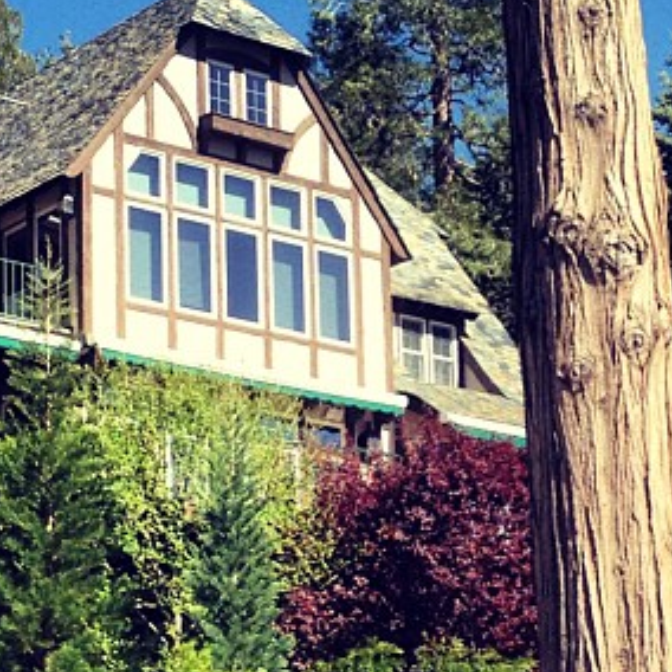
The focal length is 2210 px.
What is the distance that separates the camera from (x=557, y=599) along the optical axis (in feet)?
21.1

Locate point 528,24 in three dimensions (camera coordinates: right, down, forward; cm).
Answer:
(60, -96, 680)

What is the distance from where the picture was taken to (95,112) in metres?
32.8

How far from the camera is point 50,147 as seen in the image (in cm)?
3275

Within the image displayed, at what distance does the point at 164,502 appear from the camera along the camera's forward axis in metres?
27.7

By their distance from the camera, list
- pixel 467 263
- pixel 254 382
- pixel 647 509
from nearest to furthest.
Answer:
pixel 647 509, pixel 254 382, pixel 467 263

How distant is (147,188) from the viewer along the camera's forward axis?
32601 mm

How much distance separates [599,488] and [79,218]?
2567cm

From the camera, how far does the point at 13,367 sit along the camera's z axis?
89.4ft

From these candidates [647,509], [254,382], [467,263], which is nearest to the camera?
[647,509]

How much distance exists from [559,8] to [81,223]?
25.2m

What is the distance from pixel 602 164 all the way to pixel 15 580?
18.0m

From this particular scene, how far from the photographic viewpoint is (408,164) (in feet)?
180

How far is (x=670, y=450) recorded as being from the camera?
6511 millimetres

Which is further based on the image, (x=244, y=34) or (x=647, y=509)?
(x=244, y=34)

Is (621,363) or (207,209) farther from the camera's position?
(207,209)

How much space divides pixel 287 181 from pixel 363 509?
9166mm

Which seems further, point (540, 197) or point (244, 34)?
point (244, 34)

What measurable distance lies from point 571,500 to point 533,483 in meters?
0.13

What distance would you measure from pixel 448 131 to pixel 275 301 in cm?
2189

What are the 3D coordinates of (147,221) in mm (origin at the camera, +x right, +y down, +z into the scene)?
(-2769, -1690, 32454)

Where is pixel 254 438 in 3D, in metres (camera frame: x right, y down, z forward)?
(-1.12, 1.41, 30.19)

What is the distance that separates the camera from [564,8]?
22.2 ft
